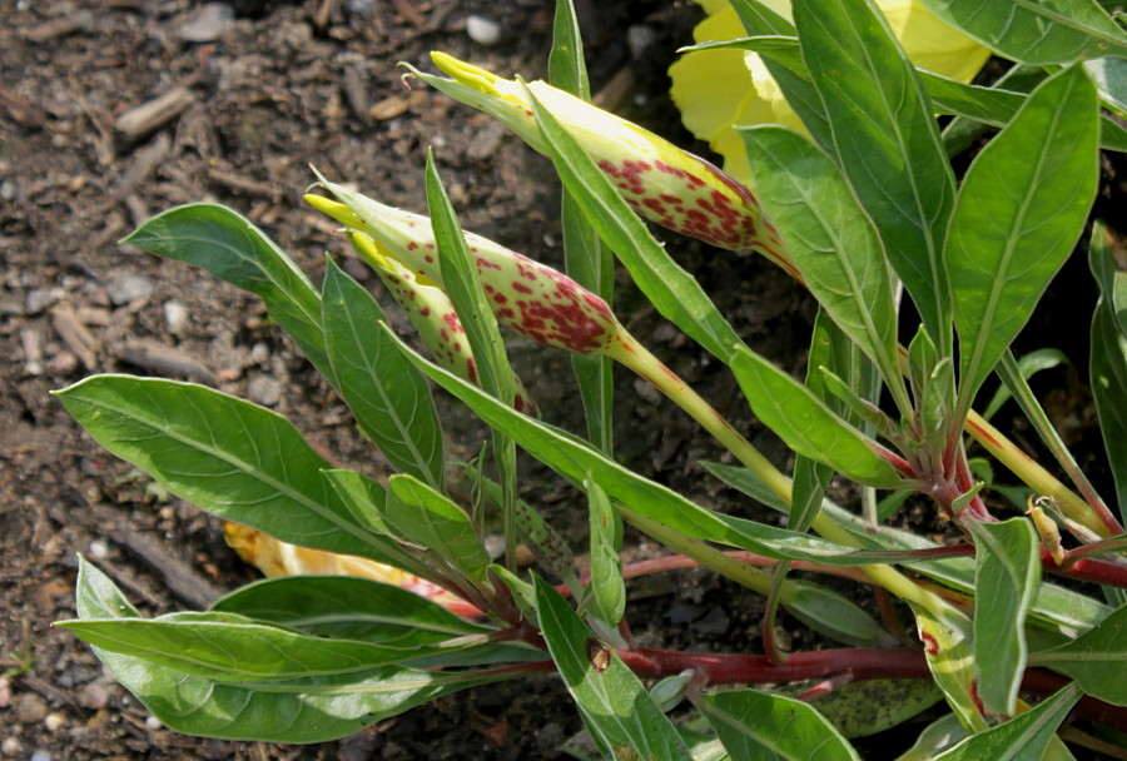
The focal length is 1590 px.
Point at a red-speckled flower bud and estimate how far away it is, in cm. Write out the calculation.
Pixel: (625, 162)
Edge pixels: (433, 56), (794, 270)
Apparent span = √((794 - 433)² + (270 - 56)²) = 420 px
Actual span ≈ 7.0 cm
Distance = focal length × actual span / apparent span = 1590 × 7.0 / 420 = 26.5 cm
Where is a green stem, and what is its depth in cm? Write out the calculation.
Pixel: (756, 467)
Edge pixels: (609, 349), (942, 615)
Apparent span = √((942 - 609)² + (615 - 349)²) = 426 px
Actual span ≈ 7.4 cm
Distance = focal length × actual span / apparent span = 1590 × 7.4 / 426 = 27.6 cm
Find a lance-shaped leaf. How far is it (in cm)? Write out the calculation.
Pixel: (638, 486)
Edge pixels: (397, 339), (889, 561)
Apparent span = √((889 - 397)² + (561 - 339)²) = 540 px
Actual span ≈ 8.4 cm
Distance = focal length × actual span / apparent span = 1590 × 8.4 / 540 = 24.7 cm
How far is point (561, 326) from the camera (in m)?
0.267
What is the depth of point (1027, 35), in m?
0.262
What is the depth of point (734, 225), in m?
0.267
